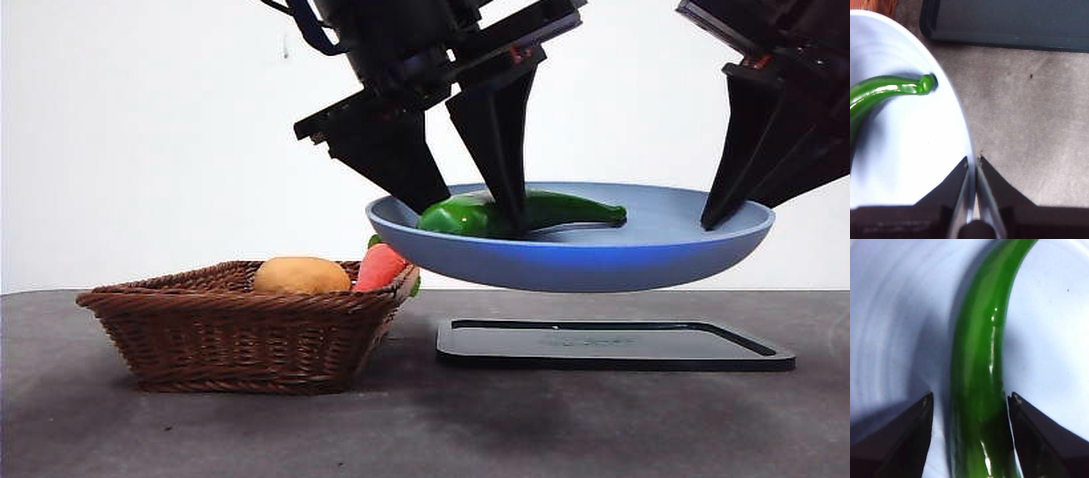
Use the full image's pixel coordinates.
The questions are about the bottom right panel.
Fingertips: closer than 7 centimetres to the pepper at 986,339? Yep.
